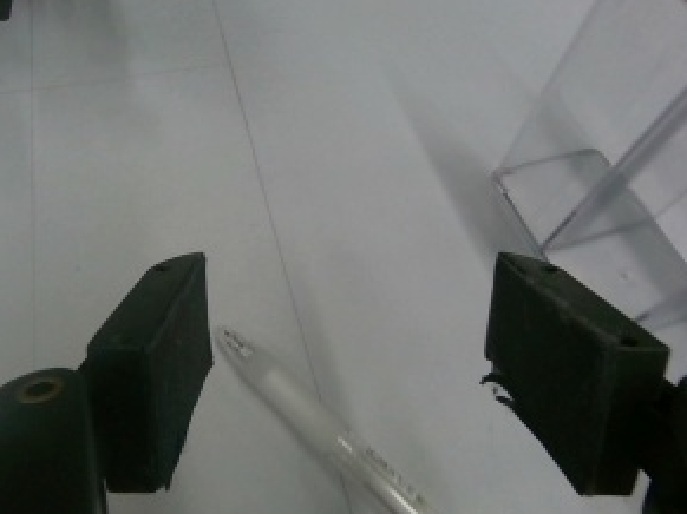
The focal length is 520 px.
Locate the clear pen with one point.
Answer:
(324,432)

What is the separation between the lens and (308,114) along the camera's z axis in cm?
23.6

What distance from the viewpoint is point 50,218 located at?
0.193 m

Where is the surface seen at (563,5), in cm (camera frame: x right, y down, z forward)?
(12.3, -14.2, 29.9)

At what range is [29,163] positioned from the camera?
204 mm

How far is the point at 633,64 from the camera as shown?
15.1cm

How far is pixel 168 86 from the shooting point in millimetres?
235

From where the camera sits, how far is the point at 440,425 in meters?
0.174

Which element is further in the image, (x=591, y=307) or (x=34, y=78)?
(x=34, y=78)

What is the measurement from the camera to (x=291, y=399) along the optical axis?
0.171 meters

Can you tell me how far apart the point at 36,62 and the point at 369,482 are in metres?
0.235

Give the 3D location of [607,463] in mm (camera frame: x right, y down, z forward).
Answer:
(37, 29, 74)

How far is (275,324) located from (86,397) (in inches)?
4.82

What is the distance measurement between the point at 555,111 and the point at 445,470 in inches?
5.04

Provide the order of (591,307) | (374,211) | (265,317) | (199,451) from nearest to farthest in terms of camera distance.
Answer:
(591,307) < (199,451) < (265,317) < (374,211)

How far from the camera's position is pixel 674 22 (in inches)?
5.38

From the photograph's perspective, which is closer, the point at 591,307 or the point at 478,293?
the point at 591,307

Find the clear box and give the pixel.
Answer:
(678, 156)

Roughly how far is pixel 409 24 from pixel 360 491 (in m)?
0.230
